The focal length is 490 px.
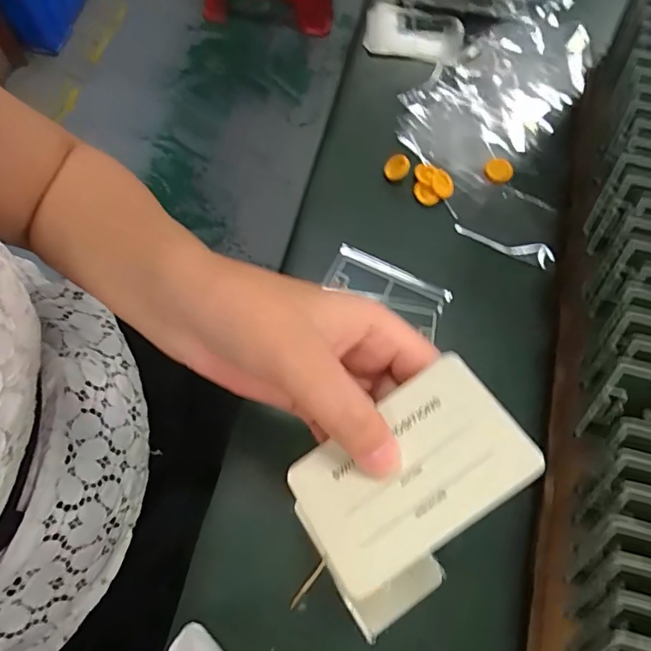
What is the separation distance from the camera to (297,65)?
4.725 feet

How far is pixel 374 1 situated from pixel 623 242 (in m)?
0.349

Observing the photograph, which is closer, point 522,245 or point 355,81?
point 522,245

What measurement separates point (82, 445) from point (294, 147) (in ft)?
3.703

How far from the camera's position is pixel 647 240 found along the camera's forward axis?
25.6 cm

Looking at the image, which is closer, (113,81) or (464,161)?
(464,161)

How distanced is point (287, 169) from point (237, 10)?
560 millimetres

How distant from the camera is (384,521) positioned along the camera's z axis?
0.181 metres

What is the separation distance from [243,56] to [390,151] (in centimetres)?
126.8

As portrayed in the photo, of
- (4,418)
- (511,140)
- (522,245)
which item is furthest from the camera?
(511,140)

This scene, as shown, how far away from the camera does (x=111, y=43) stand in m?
1.497

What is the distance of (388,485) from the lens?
7.30 inches

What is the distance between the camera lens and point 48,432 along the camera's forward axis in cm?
35.5

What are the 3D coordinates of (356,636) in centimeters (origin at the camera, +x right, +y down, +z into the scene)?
(1.9, 19.0, 29.9)

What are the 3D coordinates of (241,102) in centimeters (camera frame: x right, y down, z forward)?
(-24.6, -65.0, 143.1)

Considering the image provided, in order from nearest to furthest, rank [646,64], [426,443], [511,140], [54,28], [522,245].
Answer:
1. [426,443]
2. [646,64]
3. [522,245]
4. [511,140]
5. [54,28]

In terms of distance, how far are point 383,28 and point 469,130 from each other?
0.138 m

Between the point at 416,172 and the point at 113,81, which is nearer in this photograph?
the point at 416,172

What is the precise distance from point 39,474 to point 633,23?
1.660 ft

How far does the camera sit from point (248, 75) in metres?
1.439

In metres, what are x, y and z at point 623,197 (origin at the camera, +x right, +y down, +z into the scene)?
(0.166, -0.071, 0.273)

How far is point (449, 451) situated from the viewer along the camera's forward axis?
18.4cm

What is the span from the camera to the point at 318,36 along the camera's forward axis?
1.511 meters
